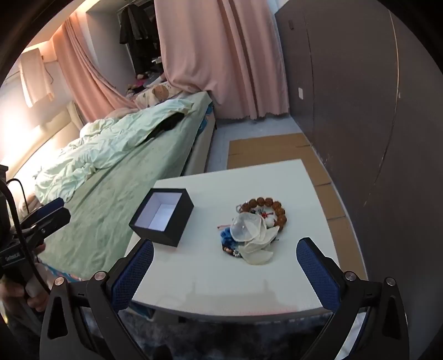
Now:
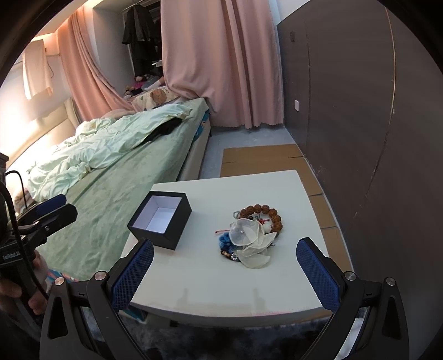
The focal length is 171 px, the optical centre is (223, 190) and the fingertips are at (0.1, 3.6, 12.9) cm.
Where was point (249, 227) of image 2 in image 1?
[250, 222]
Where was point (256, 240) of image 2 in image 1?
[258, 235]
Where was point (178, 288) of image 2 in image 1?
[182, 284]
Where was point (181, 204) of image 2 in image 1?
[182, 200]
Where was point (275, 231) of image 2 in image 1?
[278, 225]
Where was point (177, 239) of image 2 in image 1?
[178, 236]
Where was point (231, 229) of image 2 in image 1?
[233, 224]
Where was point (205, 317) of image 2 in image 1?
[208, 315]
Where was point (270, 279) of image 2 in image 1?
[273, 275]
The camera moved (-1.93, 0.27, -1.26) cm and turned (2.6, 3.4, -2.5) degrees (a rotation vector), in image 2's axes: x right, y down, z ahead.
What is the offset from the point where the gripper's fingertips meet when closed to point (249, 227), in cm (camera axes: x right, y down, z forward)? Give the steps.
Same point in image 1: (250, 222)
Lens distortion: too large to triangulate
Estimated depth ≈ 30.8 cm
Right of the camera ≈ 4.6 cm
Down from the camera ≈ 6.8 cm
From the fingertips = (right, down, depth) − fingertips = (4.6, 6.8, 30.8) − (0.1, 3.6, 12.9) = (4.5, 3.2, 17.9) cm
Is that point where the fingertips would close? no
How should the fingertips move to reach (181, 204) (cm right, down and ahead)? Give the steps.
Same point in image 1: (182, 200)
Lens distortion: small
With the camera's turn undone = (182, 200) rotated by (-2.6, -3.4, 2.5) degrees = (170, 206)
Parallax in x = 170 − 181 = -11 px
Pixels from centre = 170 − 223 = -53 px
Depth = (focal length × move right − pixels from centre × move ahead) / parallax = (171 × (-1.93) − (-53) × (-1.26)) / (-11) = (-330.03 − 66.78) / (-11) = -396.81 / (-11) = 36.1 cm
Right of the camera ≈ -9.1 cm
Down from the camera ≈ 3.0 cm
From the fingertips = (right, down, depth) − fingertips = (-9.1, 3.0, 36.1) − (0.1, 3.6, 12.9) = (-9.2, -0.6, 23.2) cm
Is that point where the fingertips would close? no
